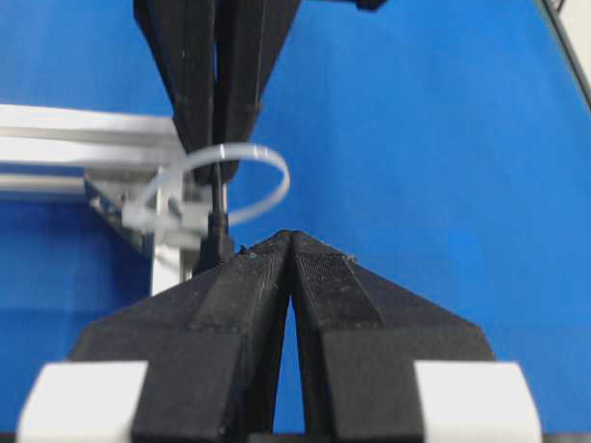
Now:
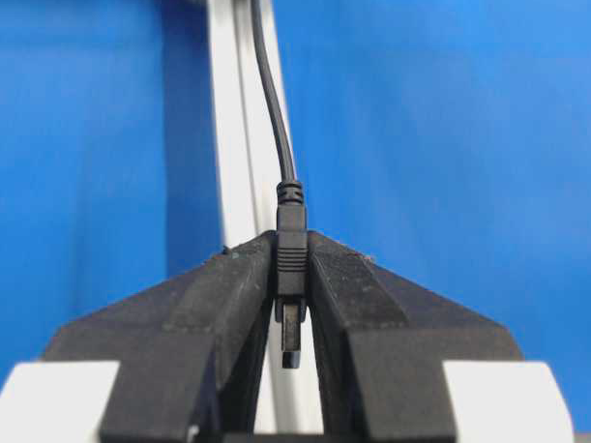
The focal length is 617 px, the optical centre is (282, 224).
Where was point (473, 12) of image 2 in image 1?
[478, 267]
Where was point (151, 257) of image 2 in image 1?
out of view
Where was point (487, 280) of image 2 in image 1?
out of view
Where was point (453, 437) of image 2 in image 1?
on the gripper
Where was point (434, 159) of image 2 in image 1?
out of view
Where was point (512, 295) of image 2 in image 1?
out of view
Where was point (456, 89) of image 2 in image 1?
hidden
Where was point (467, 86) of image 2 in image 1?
hidden
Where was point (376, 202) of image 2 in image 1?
out of view
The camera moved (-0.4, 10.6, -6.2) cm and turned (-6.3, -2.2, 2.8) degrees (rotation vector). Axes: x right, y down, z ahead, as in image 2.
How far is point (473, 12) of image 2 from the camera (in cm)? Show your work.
Match in image 1: (478, 267)
Lens distortion: small
Corrected for the turn = (478, 267) rotated by (6.3, 2.2, -2.8) degrees = (504, 189)
Disparity in y = 189 - 12 = 177 px
Pixels from centre = 189 - 224 = -35 px
Depth = (focal length * move down - pixels from centre * move ahead) / disparity = (617 * 10.6 - (-35) * (-6.2)) / 177 = (6540.2 - 217) / 177 = 6323.2 / 177 = 35.7 cm
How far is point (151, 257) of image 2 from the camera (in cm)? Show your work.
Match in image 1: out of view, so can't triangulate
Depth: about 22.9 cm
